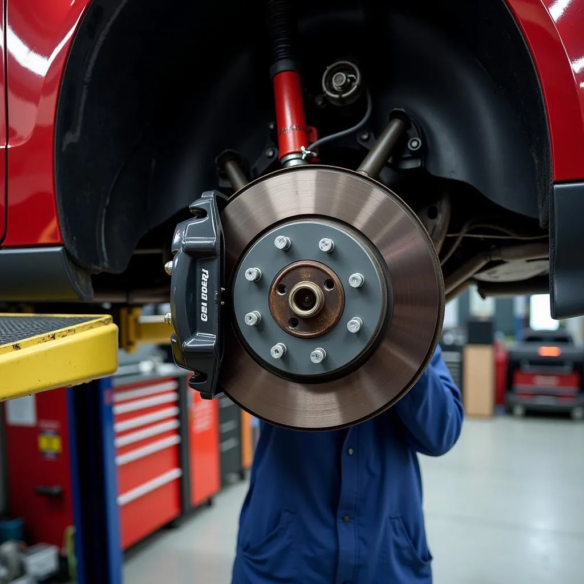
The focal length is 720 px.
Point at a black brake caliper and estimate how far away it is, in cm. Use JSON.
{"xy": [198, 294], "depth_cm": 95.4}
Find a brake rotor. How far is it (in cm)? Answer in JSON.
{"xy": [325, 298], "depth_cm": 94.4}
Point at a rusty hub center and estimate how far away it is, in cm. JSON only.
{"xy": [307, 299], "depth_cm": 95.5}
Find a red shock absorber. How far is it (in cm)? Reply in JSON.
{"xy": [290, 117], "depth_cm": 108.8}
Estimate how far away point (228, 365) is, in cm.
100.1
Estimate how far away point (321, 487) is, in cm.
127.3
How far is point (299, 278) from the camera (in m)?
0.95
